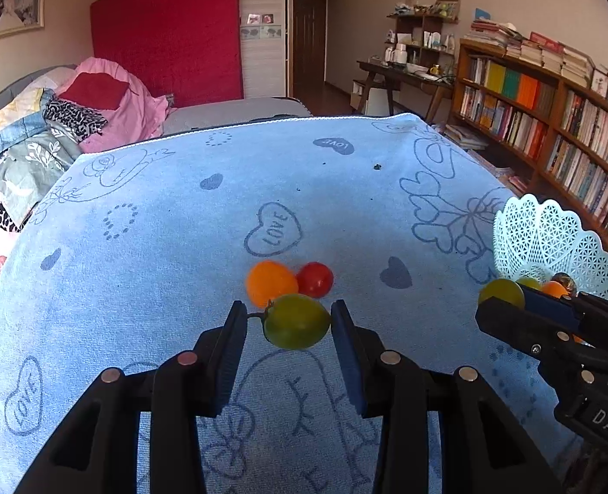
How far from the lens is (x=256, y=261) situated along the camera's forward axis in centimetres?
23.5

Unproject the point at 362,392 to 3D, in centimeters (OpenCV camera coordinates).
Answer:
(1.8, 4.3, 6.9)

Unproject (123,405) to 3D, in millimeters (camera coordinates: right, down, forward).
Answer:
(-52, 47, 54)

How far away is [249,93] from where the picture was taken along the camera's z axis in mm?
2805

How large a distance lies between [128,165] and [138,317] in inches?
11.89

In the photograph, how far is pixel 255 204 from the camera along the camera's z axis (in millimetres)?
295

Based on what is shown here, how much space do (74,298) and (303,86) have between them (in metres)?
4.986

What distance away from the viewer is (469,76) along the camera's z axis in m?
1.266

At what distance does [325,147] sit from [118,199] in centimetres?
32.4

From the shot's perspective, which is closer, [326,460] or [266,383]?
[326,460]

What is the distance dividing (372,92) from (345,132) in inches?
98.20

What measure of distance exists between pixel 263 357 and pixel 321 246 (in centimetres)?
12.0

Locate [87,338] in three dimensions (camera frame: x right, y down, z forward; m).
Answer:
(-0.177, 0.078, 0.155)

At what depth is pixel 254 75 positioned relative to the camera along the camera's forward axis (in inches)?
106.05

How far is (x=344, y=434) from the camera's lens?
5.35 inches

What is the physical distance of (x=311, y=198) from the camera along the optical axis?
30.7cm

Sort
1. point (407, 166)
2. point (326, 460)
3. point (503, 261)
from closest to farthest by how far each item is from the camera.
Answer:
point (326, 460)
point (503, 261)
point (407, 166)

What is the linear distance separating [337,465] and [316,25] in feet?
19.418

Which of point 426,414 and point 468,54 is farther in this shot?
point 468,54

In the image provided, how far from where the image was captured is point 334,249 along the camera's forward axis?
25.2 cm

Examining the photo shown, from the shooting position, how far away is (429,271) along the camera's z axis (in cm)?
23.5

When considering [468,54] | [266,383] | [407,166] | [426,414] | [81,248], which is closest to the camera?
[426,414]

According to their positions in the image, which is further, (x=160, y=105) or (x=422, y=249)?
(x=160, y=105)
